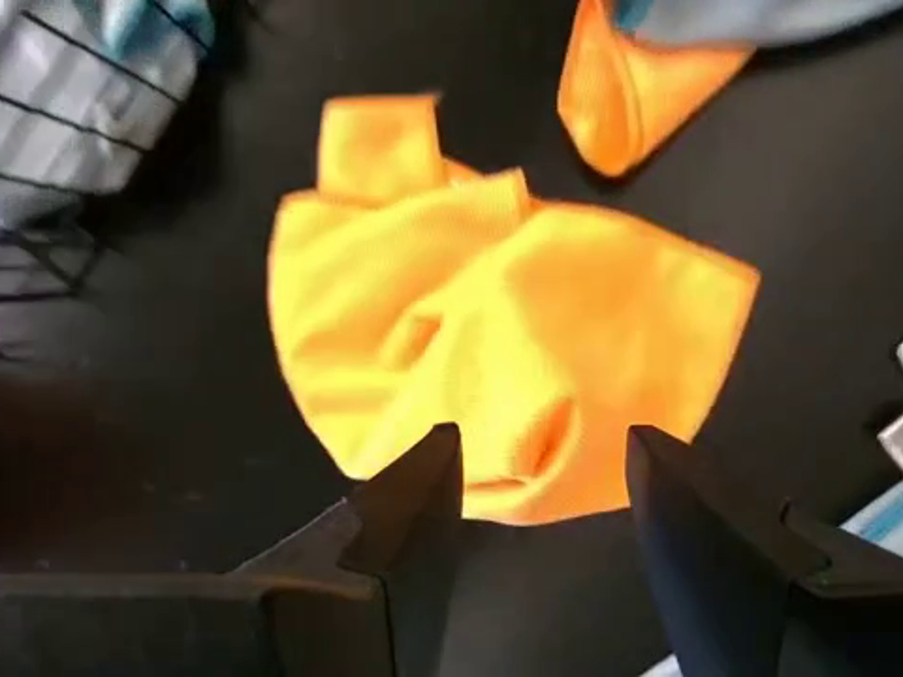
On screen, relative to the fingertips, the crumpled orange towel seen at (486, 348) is higher.
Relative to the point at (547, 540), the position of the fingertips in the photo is higher.
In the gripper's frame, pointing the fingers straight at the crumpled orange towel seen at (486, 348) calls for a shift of 1.2 cm to the left and 2.3 cm down.
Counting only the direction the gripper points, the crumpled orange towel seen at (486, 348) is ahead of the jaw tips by 11.6 cm.
